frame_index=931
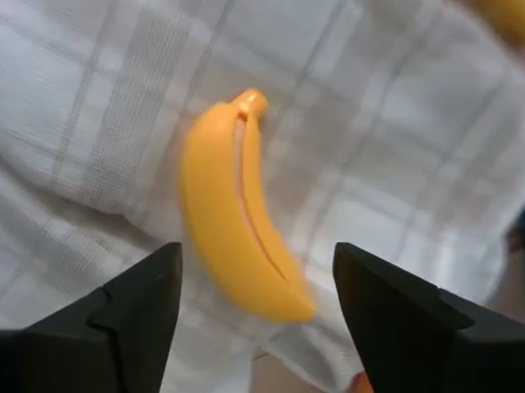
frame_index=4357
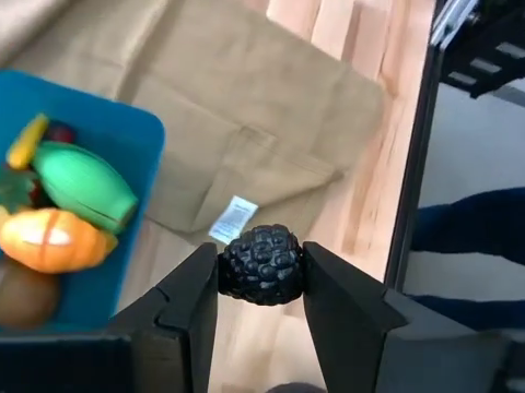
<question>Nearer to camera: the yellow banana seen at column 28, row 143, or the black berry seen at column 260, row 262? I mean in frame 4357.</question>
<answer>the black berry</answer>
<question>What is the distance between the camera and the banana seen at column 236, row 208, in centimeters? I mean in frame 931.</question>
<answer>12.8 cm</answer>
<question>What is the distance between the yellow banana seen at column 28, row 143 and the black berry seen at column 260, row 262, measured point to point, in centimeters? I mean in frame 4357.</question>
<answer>23.7 cm</answer>
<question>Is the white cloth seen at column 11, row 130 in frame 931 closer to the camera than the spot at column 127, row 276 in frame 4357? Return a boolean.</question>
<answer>true</answer>
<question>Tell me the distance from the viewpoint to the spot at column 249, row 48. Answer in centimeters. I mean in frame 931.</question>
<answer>14.2 cm</answer>
